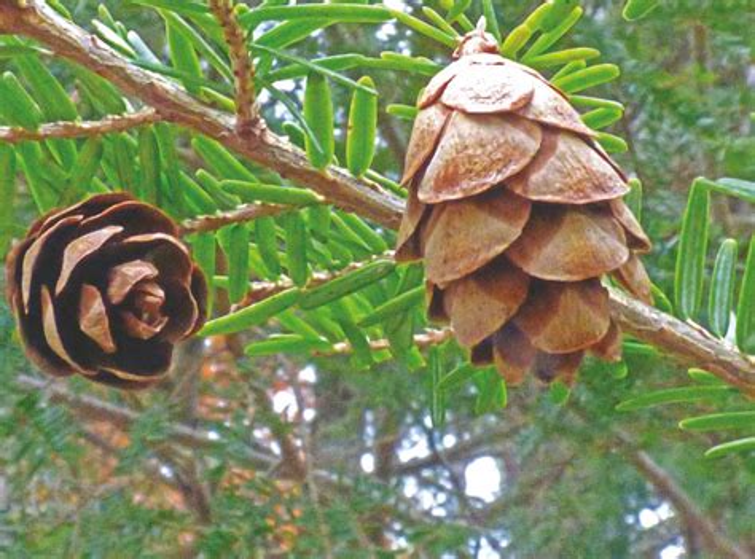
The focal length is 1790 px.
Operator: Depth of the large hanging pine cone @ (518, 218) from the viewer in centimeters? Number only.
Robot: 10.1
Operator: From this vantage point, how far off is the spot at pixel (478, 179) in centimeters? Number only.
Robot: 10.1
Operator: Estimate the distance from the camera to the spot at pixel (427, 187). (in centimeters) Number only.
Robot: 10.2
Operator: If I'm looking through this camera, how far away is the spot at pixel (51, 268) in centimeters? Number only.
Robot: 11.3
Operator: 23 centimeters — is the spot at pixel (66, 343) closer than that to the camera? (yes/no)
Robot: Yes
